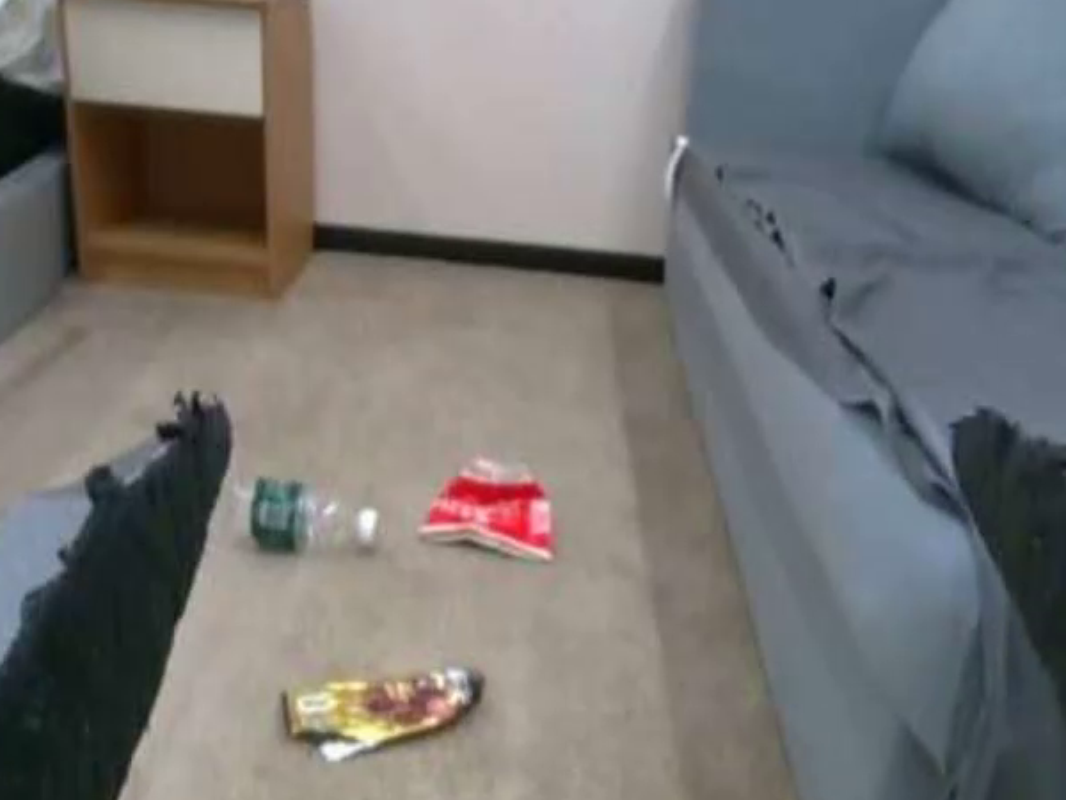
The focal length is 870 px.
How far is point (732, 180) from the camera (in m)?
1.285
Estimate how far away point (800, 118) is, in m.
1.754
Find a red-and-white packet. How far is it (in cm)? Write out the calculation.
Location: (494, 507)
Opposite edges: (439, 496), (550, 517)
Size in the image = sqrt((550 - 439)^2 + (517 - 496)^2) = 113 px
Real size ≈ 15.0 cm
Distance from the camera = focal length * real size / size in the image = 870 * 15.0 / 113 = 115.5 cm
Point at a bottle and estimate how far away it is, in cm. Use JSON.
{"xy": [286, 516], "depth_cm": 104.6}
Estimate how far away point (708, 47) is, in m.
1.769
